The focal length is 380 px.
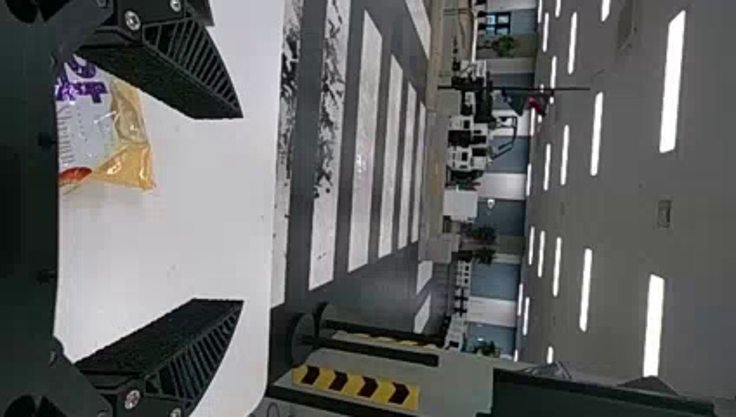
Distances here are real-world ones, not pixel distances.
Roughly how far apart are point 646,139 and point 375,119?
2892 millimetres

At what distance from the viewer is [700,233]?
2.872 m

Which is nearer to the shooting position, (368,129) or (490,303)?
(368,129)

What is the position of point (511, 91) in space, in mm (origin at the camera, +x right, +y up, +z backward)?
(2254, 1901, -6173)

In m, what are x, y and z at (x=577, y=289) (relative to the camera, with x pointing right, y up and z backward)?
(3.462, -1.405, -6.389)

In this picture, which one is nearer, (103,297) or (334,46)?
(103,297)

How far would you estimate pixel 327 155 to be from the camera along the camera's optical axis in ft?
8.756

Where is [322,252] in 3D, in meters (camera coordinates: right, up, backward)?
(-0.370, -0.327, -2.693)

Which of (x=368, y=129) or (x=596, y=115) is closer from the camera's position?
(x=368, y=129)

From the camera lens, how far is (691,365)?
2863 millimetres

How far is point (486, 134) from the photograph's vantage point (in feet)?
31.882

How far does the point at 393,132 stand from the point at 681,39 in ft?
9.229

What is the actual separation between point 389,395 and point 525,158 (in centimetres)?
1101.3

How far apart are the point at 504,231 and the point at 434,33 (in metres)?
7.657

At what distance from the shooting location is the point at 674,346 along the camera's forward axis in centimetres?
310.7

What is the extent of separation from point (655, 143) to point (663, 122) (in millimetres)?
296

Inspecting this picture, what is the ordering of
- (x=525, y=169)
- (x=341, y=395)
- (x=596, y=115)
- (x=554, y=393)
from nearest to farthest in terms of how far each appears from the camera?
(x=554, y=393), (x=341, y=395), (x=596, y=115), (x=525, y=169)

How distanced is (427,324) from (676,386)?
18.659ft

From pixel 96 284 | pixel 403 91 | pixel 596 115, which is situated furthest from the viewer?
pixel 596 115

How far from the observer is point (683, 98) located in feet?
10.754

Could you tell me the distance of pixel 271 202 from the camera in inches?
24.81

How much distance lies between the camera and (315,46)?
2365mm

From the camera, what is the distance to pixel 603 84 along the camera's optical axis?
5.676 metres
